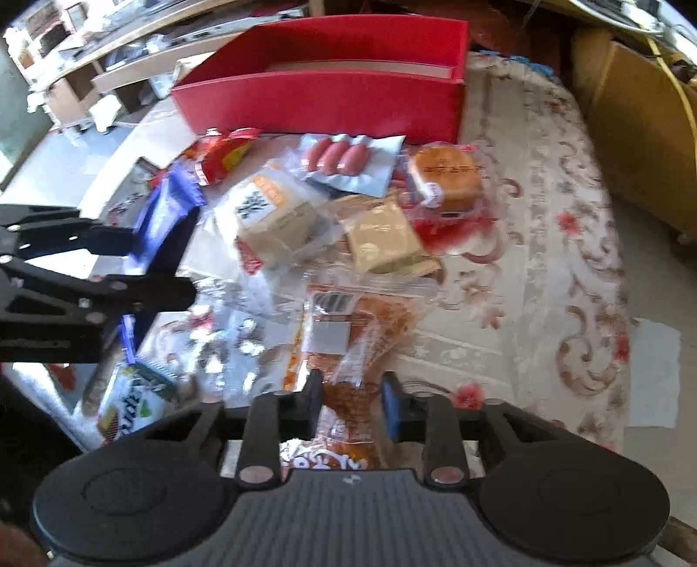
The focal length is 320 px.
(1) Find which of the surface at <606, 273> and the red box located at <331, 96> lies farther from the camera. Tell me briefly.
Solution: The red box located at <331, 96>.
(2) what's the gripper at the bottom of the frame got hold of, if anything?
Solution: Nothing gripped that I can see; its open jaws are over a clear-wrapped orange-brown snack
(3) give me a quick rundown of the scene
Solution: A table with a floral cloth holds a bunch of packaged snacks, with an open red box at the far end. Black gripper jaws come in from the bottom of the view, and another black gripper reaches in from the left with a blue-purple packet. Behind the table there are cluttered shelves and some cardboard.
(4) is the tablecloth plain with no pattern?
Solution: no, it's floral
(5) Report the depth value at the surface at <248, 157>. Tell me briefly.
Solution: Close to 271 mm.
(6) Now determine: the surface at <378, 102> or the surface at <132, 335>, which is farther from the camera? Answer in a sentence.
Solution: I think the surface at <378, 102>.
